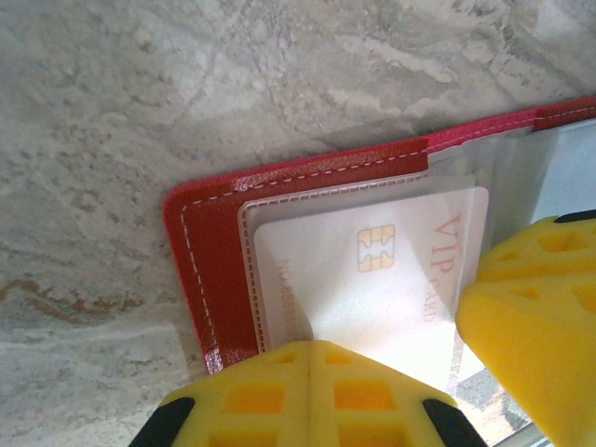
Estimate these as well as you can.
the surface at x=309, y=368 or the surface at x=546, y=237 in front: surface at x=309, y=368
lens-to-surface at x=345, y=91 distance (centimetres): 7.4
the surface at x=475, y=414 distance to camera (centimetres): 18.1
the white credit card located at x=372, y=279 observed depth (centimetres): 8.5
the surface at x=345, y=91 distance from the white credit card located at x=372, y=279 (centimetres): 4.2
